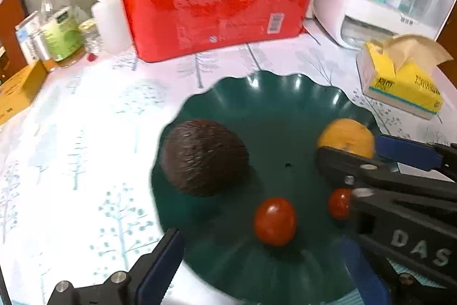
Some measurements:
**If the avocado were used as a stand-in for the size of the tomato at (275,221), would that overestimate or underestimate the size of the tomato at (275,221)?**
Overestimate.

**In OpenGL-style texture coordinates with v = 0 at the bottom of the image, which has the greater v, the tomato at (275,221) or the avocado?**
The avocado.

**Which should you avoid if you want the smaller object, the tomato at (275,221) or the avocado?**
The avocado.

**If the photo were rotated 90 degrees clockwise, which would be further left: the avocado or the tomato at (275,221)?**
The tomato.

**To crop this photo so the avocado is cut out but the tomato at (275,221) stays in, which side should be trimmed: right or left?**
Left.

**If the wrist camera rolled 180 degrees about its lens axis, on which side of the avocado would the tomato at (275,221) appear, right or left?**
Left.

